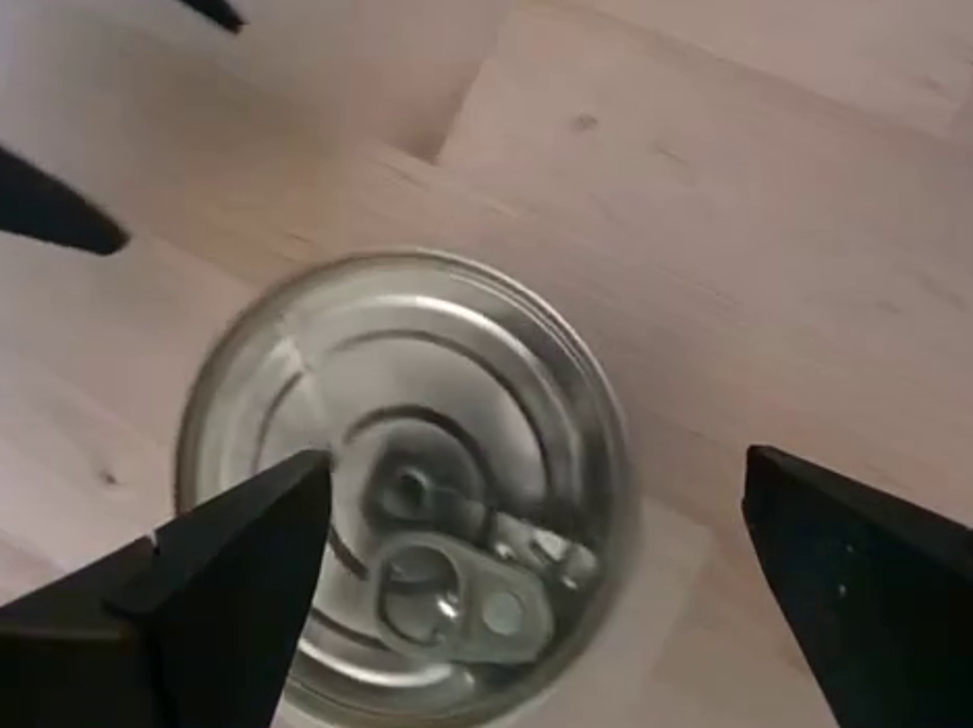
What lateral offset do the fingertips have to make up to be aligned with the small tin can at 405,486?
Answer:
2.3 cm left.
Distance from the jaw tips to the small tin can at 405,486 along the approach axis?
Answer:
About 1.0 cm.
